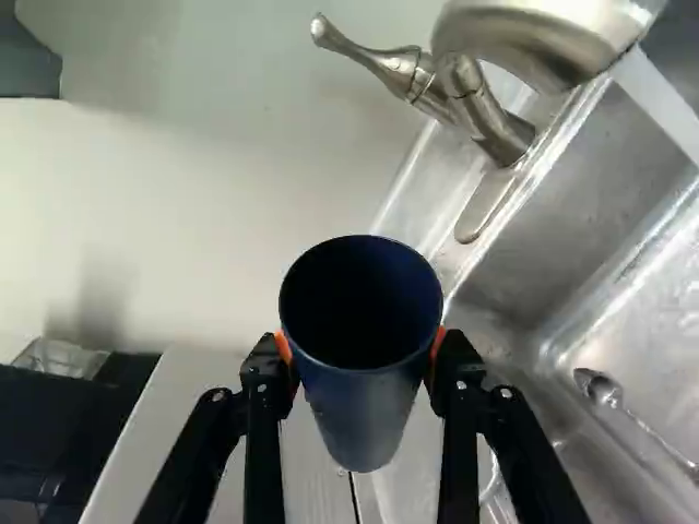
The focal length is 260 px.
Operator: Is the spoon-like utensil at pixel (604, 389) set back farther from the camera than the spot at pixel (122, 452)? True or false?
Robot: true
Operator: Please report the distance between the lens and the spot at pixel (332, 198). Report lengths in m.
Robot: about 0.420 meters
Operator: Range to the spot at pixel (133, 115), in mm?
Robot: about 319 millimeters
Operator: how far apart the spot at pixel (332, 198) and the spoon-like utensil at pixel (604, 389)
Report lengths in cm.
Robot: about 46.2 centimeters
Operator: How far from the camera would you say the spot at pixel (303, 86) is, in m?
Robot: about 0.340 meters
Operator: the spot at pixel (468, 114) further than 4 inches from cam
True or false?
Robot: true
